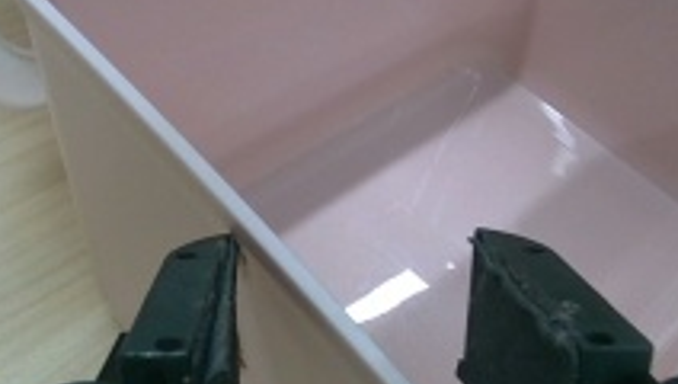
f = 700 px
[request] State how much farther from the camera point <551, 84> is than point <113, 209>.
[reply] 14.6 centimetres
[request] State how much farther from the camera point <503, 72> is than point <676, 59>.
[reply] 5.2 centimetres
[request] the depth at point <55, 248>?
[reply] 23.3 centimetres
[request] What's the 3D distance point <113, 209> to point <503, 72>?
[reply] 20.8 centimetres
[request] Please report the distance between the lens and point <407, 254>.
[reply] 25.1 centimetres
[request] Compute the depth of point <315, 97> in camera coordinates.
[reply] 26.1 centimetres
